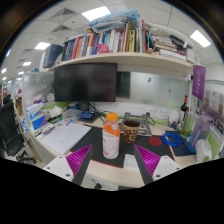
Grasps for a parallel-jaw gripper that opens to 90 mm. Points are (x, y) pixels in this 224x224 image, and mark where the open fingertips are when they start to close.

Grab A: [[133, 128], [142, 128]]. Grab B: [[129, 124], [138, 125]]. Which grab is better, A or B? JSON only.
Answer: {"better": "A", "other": "finger_hits_object"}

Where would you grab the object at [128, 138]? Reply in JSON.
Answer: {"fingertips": [[121, 130], [139, 132]]}

